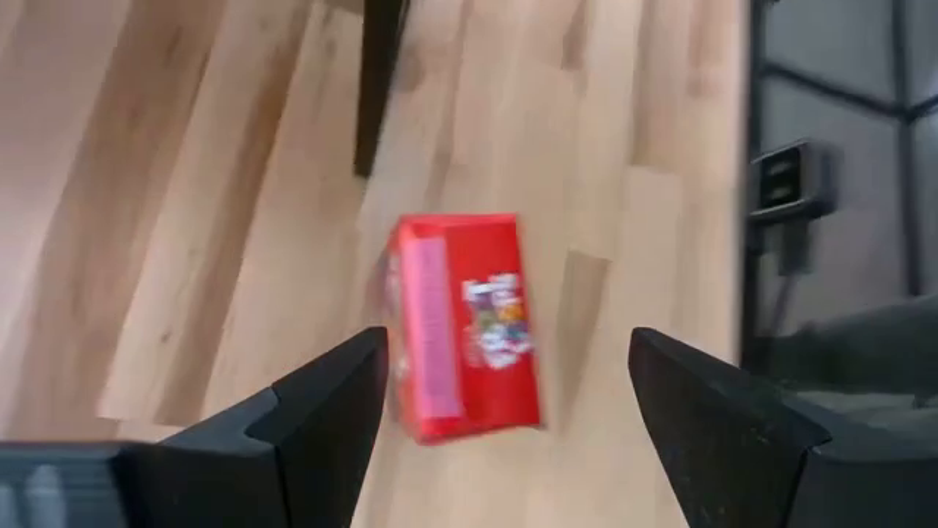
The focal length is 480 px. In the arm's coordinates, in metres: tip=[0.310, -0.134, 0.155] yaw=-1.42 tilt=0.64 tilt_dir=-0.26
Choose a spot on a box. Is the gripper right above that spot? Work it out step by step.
Box: pixel (462, 326)
Where the gripper would land: (465, 358)
Offset right in the picture ≈ -0.001 m
Offset up in the picture ≈ 0.010 m
Picture right, in the arm's axes = (cos(yaw), sin(yaw)) = (cos(-1.42), sin(-1.42)) = (0.150, -0.989)
Picture up, in the arm's axes = (-sin(yaw), cos(yaw)) = (0.989, 0.150)
Move = offset right × picture right + offset up × picture up = -0.001 × (0.150, -0.989) + 0.010 × (0.989, 0.150) = (0.010, 0.002) m
Goal = tip + move = (0.310, -0.134) + (0.010, 0.002) = (0.320, -0.132) m
Distance to move = √(0.010² + 0.002²) = 0.010 m
Lined up (within 0.02 m)? 0.010 < 0.02, so yes
